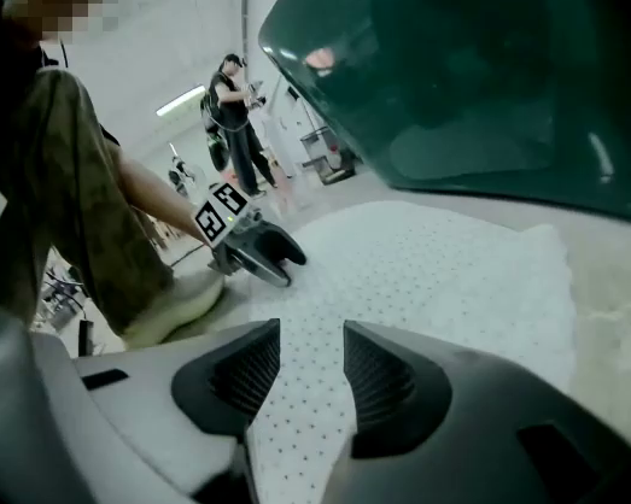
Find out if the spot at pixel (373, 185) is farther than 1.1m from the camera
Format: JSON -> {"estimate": false}
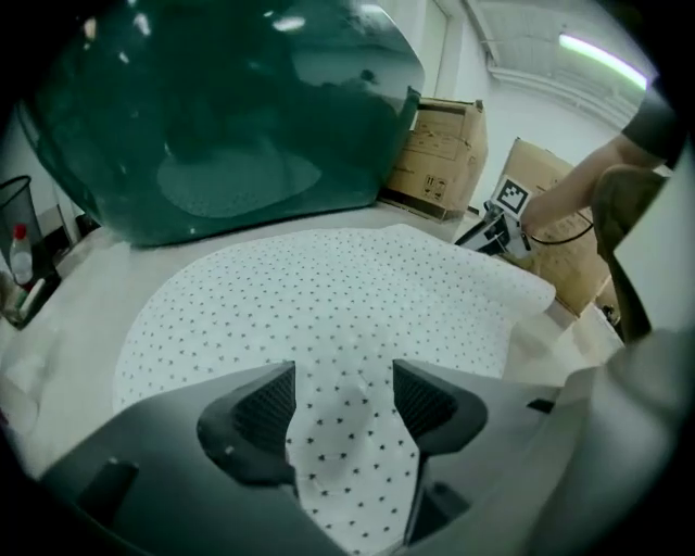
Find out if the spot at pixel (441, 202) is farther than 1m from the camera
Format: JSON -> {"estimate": false}
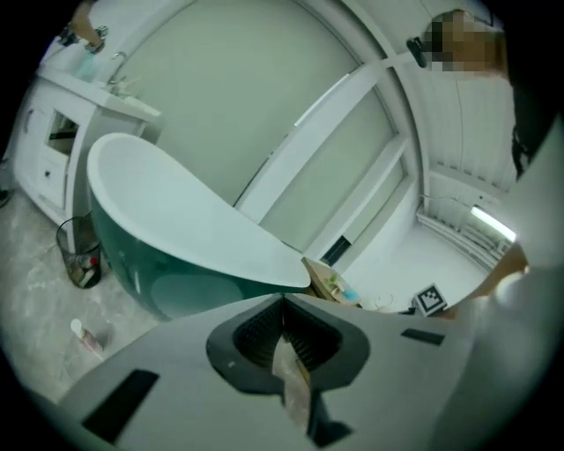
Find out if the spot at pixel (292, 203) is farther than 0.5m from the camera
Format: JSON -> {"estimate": true}
